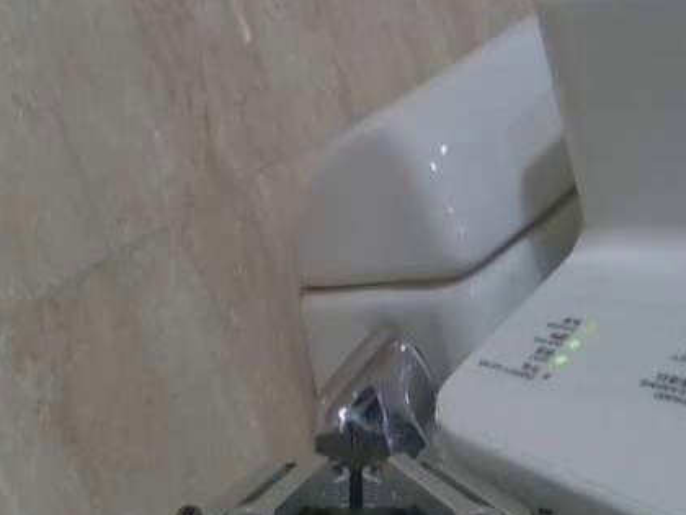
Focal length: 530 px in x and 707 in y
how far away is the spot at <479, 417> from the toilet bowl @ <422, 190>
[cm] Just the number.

10

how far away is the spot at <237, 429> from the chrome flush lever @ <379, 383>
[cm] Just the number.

13

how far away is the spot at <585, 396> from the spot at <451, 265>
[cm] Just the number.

9

